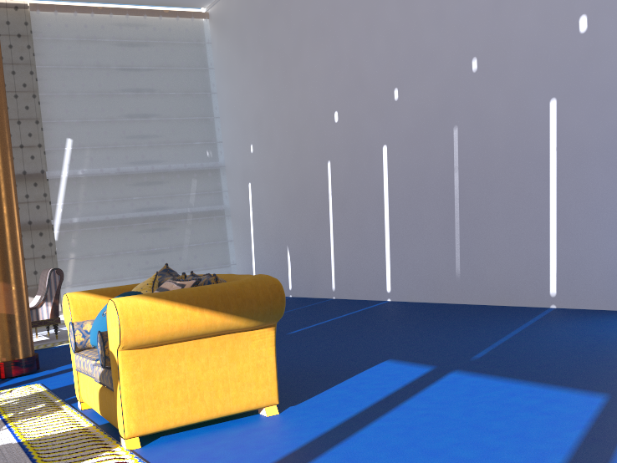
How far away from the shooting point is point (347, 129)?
1091cm

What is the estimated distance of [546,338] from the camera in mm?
6020

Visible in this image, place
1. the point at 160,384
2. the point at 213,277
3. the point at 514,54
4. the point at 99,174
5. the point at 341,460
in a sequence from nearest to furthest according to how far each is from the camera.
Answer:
the point at 341,460, the point at 160,384, the point at 213,277, the point at 514,54, the point at 99,174

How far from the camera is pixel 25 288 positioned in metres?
7.38

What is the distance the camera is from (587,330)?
6151 millimetres

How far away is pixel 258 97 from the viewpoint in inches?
527

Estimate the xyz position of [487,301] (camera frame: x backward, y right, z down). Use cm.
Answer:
(-863, 209, 81)

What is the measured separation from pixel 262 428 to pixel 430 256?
5647 millimetres

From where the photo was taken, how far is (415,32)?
9.30 metres

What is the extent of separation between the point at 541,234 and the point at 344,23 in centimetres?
461

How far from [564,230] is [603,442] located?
180 inches

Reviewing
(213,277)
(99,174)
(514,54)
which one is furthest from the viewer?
(99,174)

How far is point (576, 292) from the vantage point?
747 centimetres

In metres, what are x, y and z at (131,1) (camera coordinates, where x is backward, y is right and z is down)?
(-14.13, -3.37, -4.39)

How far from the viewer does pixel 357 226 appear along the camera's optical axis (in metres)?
10.9

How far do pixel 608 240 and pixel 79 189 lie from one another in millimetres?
9674

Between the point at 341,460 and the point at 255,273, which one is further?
the point at 255,273

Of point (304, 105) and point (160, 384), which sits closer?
point (160, 384)

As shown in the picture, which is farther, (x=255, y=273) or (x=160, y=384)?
(x=255, y=273)

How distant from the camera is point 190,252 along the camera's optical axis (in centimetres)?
1457

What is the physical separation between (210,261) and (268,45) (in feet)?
14.6

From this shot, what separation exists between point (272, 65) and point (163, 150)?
3.01m

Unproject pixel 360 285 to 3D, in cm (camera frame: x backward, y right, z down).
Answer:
(-1101, 78, 80)
